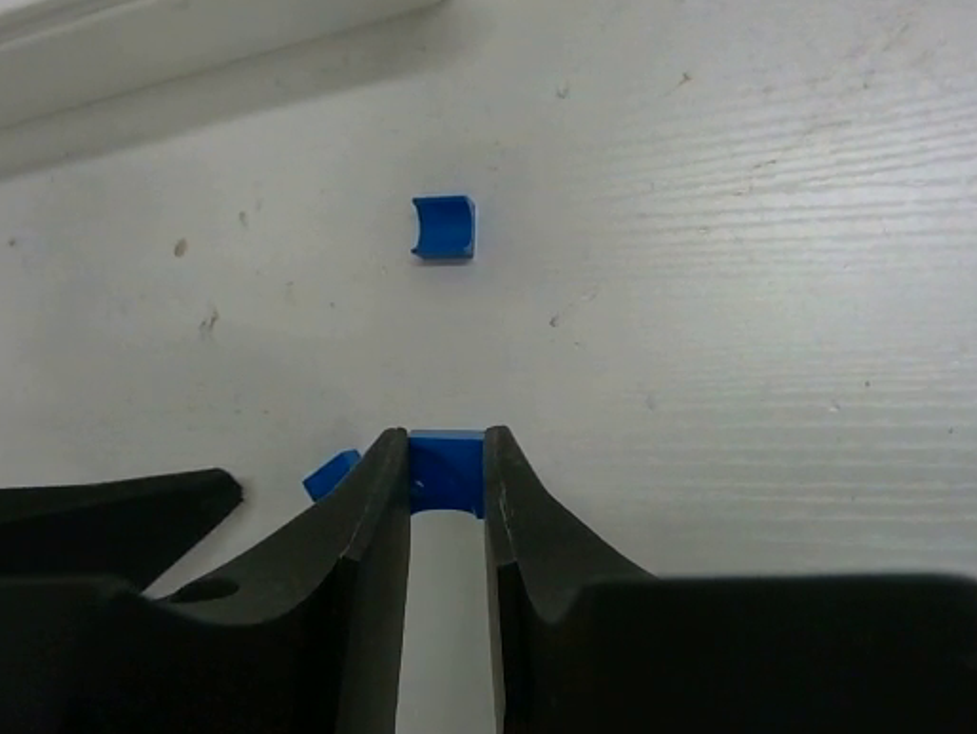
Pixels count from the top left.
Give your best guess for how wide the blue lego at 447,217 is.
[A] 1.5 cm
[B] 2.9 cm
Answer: A
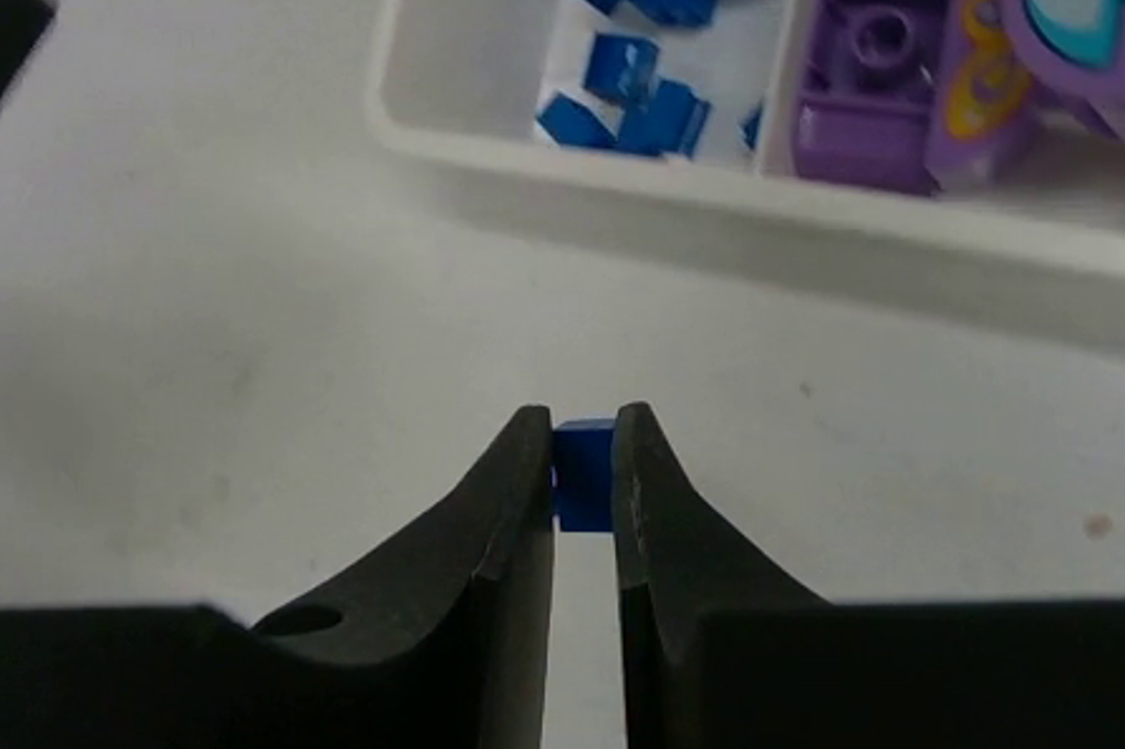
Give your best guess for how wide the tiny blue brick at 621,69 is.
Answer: 1.8 cm.
